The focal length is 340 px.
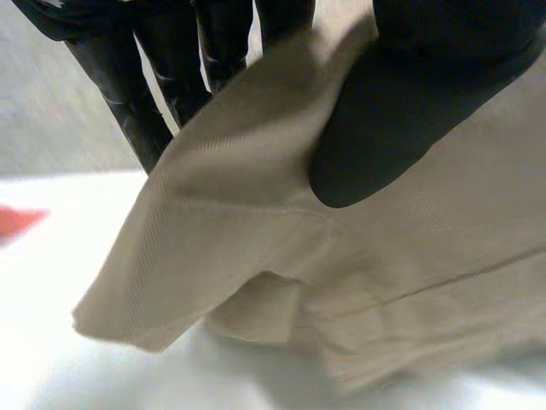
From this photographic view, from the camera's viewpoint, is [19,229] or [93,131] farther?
[93,131]

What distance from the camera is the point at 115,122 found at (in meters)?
0.609

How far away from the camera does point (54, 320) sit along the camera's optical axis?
0.767ft

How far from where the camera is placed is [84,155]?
0.605m

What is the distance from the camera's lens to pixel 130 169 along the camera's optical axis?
64.9cm

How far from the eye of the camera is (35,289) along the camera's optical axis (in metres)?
0.265

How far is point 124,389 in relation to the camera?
0.188 m

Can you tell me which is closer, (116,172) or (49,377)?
(49,377)

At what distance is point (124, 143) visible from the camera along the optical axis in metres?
0.627

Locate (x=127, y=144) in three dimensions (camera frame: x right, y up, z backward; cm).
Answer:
(-27.6, 11.9, -63.0)

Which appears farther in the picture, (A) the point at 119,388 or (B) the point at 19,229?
(B) the point at 19,229

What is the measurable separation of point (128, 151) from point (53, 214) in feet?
0.820

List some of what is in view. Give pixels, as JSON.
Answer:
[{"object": "tan cloth", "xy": [281, 248]}]

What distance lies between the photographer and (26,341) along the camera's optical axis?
21.4 centimetres

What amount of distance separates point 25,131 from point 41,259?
0.358m

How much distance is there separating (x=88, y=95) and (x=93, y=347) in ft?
1.659

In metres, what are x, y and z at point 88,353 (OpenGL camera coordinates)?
(-0.117, -0.091, -0.209)

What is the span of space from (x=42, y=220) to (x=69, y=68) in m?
0.305
